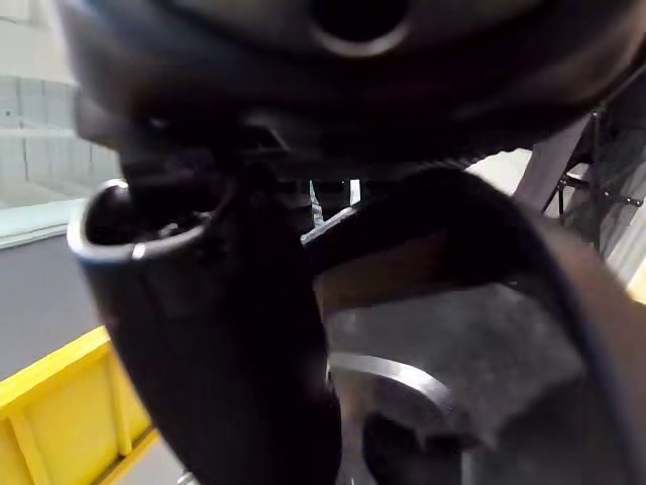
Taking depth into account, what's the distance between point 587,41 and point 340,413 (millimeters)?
They're about 97 mm apart.

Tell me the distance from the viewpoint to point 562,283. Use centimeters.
Somewhere near 6.7 cm.

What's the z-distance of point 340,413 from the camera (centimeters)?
I'd say 8.8 cm.

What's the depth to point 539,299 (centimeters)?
About 7.1 cm.

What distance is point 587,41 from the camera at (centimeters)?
Approximately 4.4 cm.

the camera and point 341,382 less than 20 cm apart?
yep

